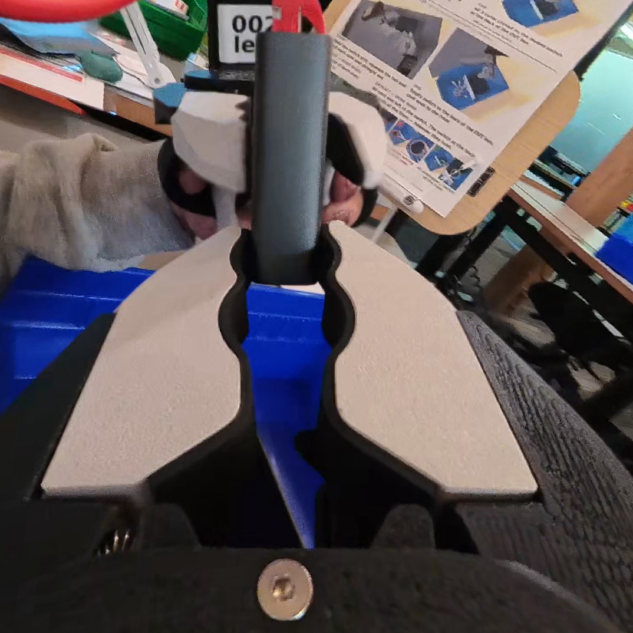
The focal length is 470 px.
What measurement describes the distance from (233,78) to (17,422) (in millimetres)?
184

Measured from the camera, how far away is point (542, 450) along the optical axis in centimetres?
7.3

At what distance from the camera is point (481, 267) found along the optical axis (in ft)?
11.909

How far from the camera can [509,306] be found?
3.098m

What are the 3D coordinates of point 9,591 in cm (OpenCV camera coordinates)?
(-3.5, 3.0, 5.5)

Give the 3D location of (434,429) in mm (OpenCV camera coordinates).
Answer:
(17, 16, 75)

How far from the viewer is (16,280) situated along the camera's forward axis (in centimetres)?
27.7

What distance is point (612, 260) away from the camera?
1762mm

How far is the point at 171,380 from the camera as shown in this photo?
8.0 centimetres

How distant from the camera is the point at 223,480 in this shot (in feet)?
0.247

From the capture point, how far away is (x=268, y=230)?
0.113 meters

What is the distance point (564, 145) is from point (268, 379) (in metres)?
4.776

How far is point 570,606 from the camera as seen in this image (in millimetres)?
56

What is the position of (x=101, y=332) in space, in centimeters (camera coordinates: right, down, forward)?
(-4.1, 0.2, 8.8)
